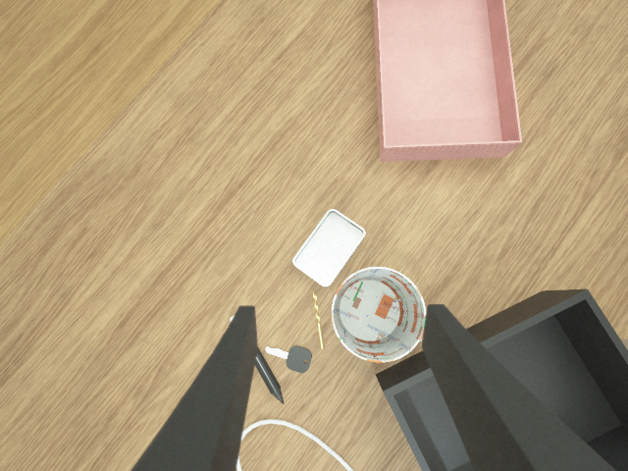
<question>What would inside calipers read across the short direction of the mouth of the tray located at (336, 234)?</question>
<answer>4.8 centimetres</answer>
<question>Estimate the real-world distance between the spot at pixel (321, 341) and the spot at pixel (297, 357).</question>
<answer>3.2 centimetres</answer>
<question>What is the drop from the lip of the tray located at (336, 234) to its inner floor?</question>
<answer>1.0 centimetres</answer>
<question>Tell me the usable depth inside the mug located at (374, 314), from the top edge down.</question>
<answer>9.7 centimetres</answer>
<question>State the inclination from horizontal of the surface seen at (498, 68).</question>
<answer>89 deg</answer>
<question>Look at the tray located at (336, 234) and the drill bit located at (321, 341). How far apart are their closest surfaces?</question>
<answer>1.0 centimetres</answer>
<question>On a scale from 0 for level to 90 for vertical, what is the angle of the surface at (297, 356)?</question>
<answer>0 deg</answer>
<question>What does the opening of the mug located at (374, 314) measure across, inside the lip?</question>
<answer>7.6 centimetres</answer>
